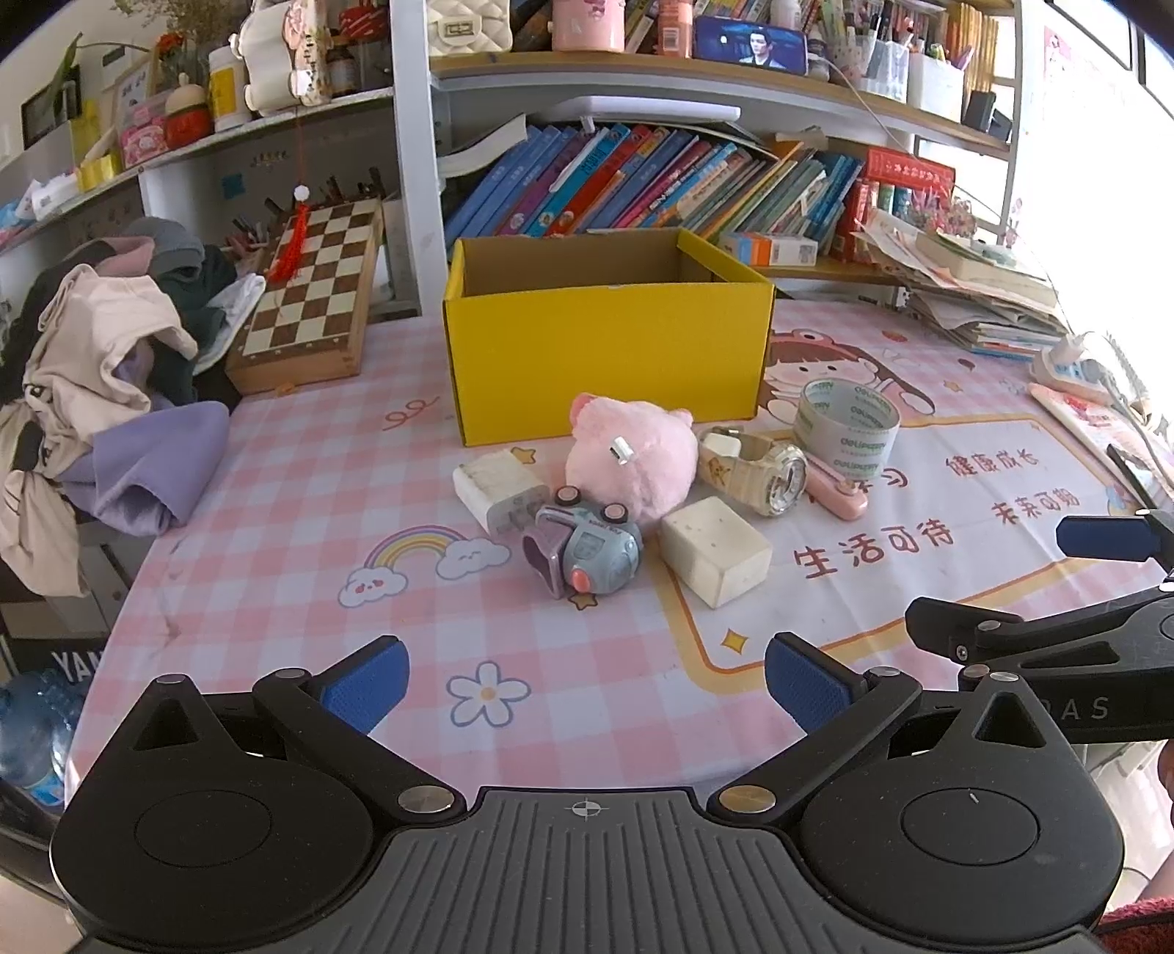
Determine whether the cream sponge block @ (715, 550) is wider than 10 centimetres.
No.
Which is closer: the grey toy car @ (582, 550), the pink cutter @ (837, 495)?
grey toy car
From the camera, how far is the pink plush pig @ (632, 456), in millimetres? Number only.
272
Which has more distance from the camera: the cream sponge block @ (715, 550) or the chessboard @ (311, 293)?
chessboard
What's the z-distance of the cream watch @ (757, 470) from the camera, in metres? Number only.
0.316
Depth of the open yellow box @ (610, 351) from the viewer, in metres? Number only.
0.373
